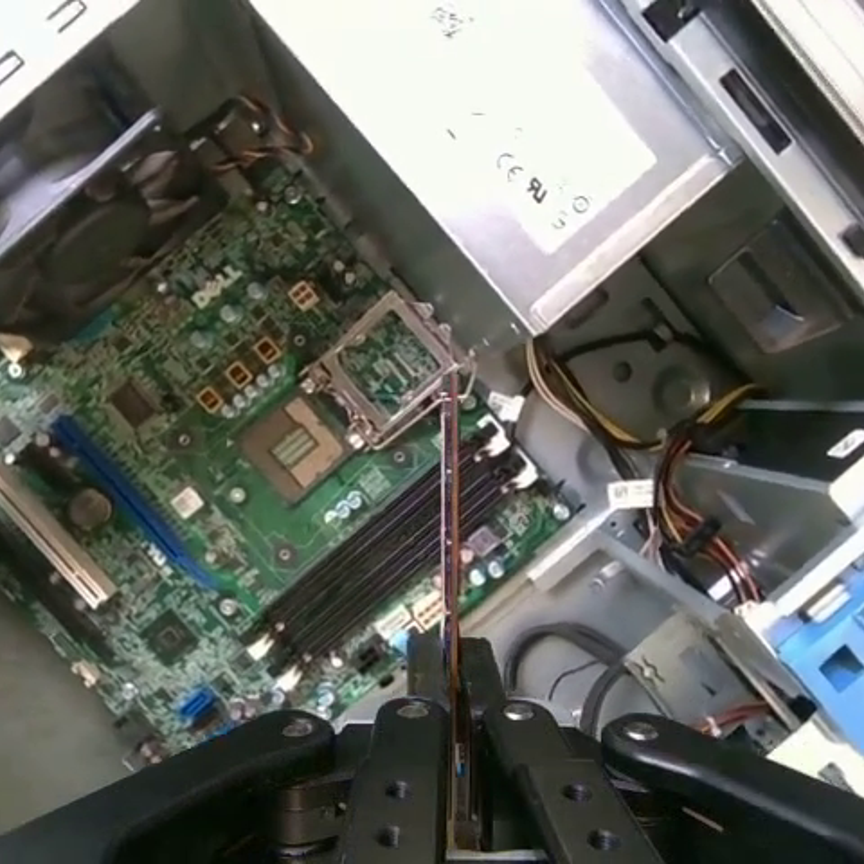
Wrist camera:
Q: How broad is the square processor socket at (288, 445), in centimetres?
A: 4.3
